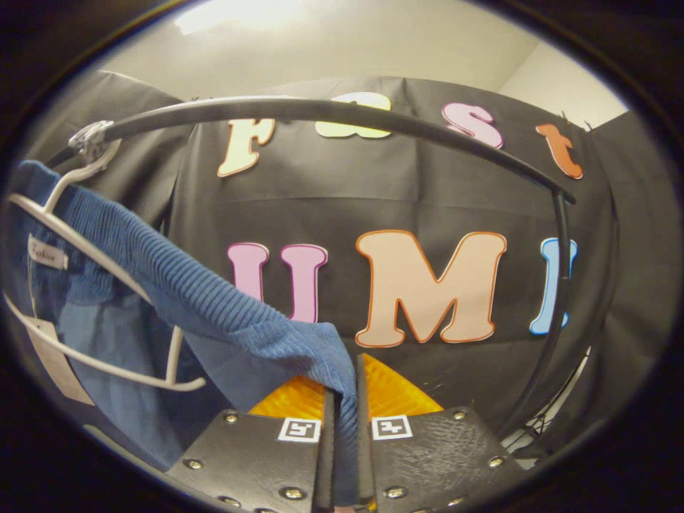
1. Estimate the camera's range to the blue ribbed garment located at (200,299).
About 9.8 centimeters.
2. the depth at the black rail located at (328,111)?
About 11.0 centimeters.
3. Depth ordering question: pixel (301,422) in front of pixel (459,195) relative to the camera?
Yes.
4. At what distance from the camera does pixel (302,218) appear?
About 54.1 centimeters.
5. How distant is the black rail located at (328,111) from the blue ribbed garment located at (200,299)?
About 13.9 centimeters.
6. How far is pixel (523,309) located from pixel (274,356)?
About 58.6 centimeters.
